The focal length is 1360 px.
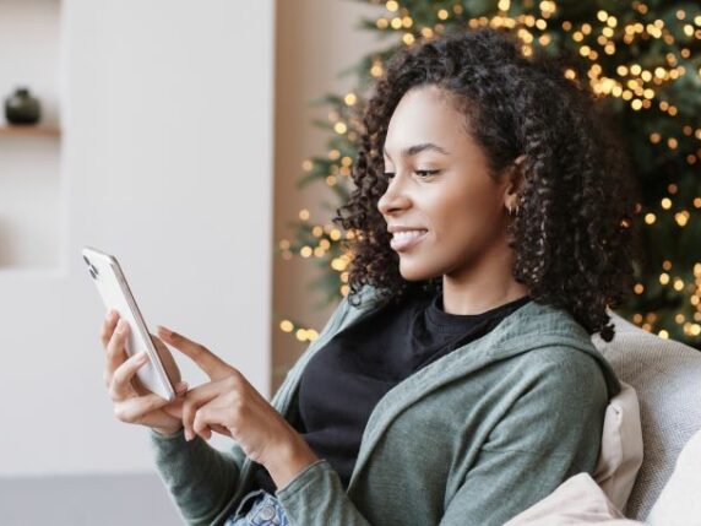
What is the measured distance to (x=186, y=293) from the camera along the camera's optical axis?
3693 mm

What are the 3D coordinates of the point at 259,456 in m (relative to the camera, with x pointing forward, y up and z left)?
(1.45, -0.21, 0.10)

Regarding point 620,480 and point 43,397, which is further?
point 43,397

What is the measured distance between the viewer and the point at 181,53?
361cm

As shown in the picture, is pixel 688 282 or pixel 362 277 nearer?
pixel 362 277

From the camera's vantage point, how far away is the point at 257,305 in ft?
12.2

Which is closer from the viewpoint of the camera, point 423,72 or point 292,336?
point 423,72

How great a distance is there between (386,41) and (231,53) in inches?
20.8

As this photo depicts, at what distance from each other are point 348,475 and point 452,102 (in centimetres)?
45

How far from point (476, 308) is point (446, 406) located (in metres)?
0.19

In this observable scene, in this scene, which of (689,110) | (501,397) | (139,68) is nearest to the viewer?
(501,397)

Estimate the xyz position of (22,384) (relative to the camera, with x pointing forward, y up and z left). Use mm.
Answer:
(3667, -330, 892)

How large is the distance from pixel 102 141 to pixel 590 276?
7.60ft

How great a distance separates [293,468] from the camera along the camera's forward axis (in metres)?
1.44

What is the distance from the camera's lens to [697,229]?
2.96 m

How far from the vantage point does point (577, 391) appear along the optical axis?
1.40 meters

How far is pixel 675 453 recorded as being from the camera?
1.45 metres

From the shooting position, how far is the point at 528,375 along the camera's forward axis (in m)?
1.40

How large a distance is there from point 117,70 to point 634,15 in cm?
138

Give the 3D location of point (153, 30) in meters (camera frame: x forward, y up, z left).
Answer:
(3.59, 0.62, 0.52)

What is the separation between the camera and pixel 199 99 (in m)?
3.63

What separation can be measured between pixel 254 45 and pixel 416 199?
2.20 metres

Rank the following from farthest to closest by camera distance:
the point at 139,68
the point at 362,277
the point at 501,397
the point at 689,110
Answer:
the point at 139,68 > the point at 689,110 > the point at 362,277 > the point at 501,397
